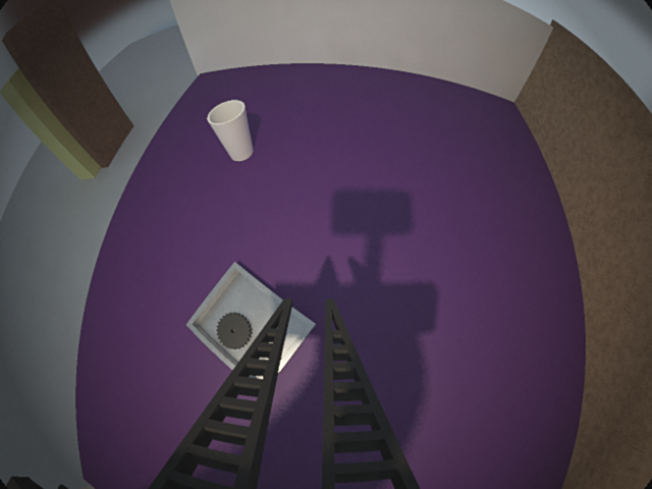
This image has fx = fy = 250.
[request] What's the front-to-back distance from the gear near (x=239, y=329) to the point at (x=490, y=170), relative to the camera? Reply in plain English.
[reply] Around 11.7 centimeters, I think.
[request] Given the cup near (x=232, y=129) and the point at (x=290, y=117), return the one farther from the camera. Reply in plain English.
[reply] Farther: the point at (x=290, y=117)
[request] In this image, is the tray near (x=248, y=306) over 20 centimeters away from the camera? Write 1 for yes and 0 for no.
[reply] 1
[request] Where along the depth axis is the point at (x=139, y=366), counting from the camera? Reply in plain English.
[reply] The camera is 29.2 centimeters from the point at (x=139, y=366).
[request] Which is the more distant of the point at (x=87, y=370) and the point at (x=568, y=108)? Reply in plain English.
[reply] I think the point at (x=568, y=108).
